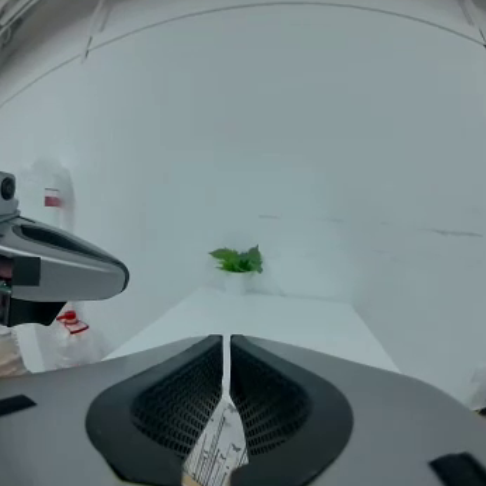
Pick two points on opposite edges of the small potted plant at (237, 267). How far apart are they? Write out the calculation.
Physical size ≈ 15.7 cm
Opposite edges: (223, 274), (262, 257)
Size in the image = √((262 - 223)² + (274 - 257)²) = 43 px
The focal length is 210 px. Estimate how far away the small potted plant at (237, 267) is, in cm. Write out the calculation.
Depth = focal length · physical size / size in the image = 210 · 15.7 / 43 = 76.7 cm
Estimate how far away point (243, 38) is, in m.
0.78
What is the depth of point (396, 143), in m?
0.66
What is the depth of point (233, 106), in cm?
80.2
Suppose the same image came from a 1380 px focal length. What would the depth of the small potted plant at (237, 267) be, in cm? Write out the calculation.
Depth = focal length · physical size / size in the image = 1380 · 15.7 / 43 = 503.9 cm
